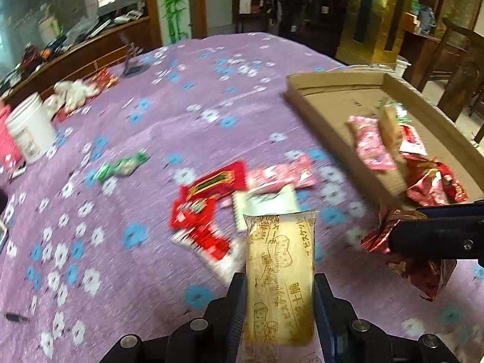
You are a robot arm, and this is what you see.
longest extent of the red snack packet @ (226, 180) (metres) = 0.057
